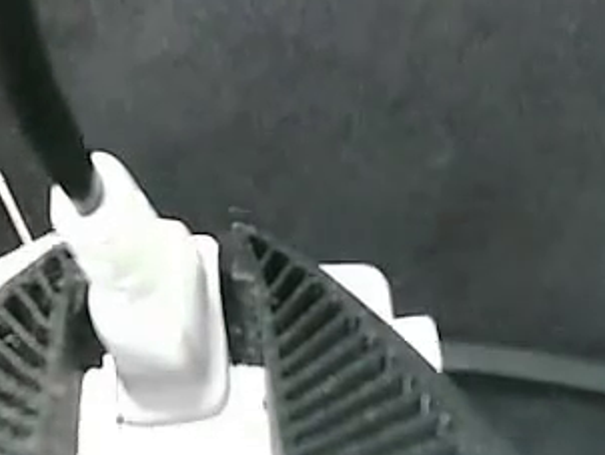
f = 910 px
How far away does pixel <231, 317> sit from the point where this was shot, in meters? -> 0.118
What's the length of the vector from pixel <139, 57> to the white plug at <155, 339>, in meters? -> 0.073
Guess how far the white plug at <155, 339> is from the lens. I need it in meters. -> 0.111
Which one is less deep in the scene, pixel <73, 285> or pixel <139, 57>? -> pixel <73, 285>
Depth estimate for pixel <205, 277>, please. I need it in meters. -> 0.118
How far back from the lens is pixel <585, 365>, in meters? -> 0.154
